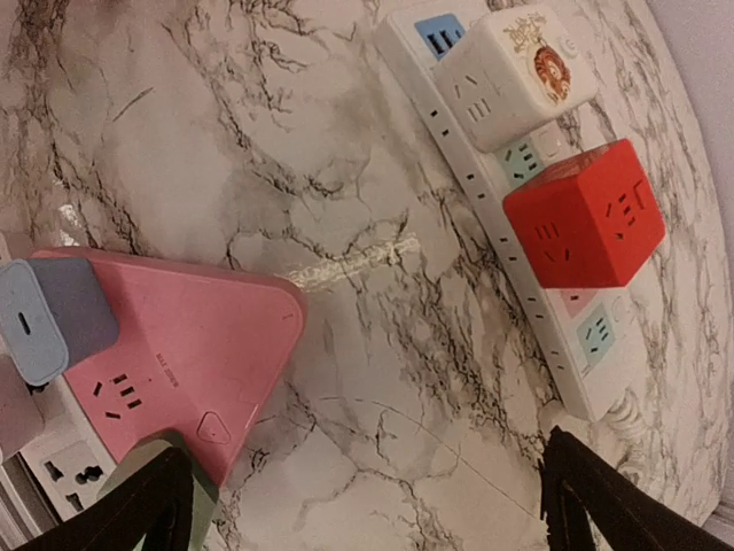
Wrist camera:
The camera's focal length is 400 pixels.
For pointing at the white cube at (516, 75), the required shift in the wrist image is up.
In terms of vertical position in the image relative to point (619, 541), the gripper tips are further up.
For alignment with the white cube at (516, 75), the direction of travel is right.
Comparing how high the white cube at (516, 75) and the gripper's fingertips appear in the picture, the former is higher.
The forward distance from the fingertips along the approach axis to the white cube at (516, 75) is 107 millimetres.
